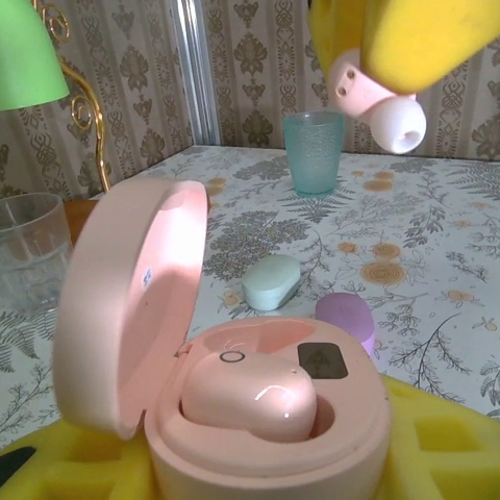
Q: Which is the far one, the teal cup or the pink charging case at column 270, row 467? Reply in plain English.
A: Between the pink charging case at column 270, row 467 and the teal cup, the one that lies farther from the camera is the teal cup.
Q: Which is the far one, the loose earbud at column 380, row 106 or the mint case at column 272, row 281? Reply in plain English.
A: Between the mint case at column 272, row 281 and the loose earbud at column 380, row 106, the one that lies farther from the camera is the mint case.
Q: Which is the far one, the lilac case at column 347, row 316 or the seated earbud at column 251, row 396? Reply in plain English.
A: Between the seated earbud at column 251, row 396 and the lilac case at column 347, row 316, the one that lies farther from the camera is the lilac case.
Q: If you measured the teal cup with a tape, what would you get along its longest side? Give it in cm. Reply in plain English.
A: Tip to tip, the teal cup measures about 11.1 cm.
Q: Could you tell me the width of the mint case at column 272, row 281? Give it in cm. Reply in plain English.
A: Edge to edge, the mint case at column 272, row 281 spans 5.8 cm.
